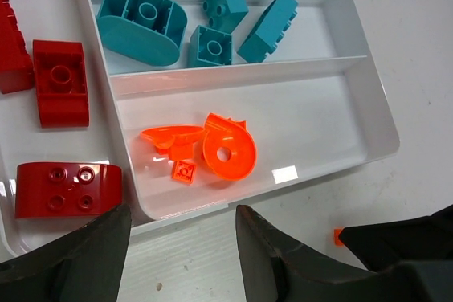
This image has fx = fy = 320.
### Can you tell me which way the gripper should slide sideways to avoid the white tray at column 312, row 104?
left

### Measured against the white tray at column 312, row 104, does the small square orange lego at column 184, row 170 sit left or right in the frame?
left

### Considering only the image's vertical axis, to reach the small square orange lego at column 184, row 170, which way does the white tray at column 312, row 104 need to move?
down

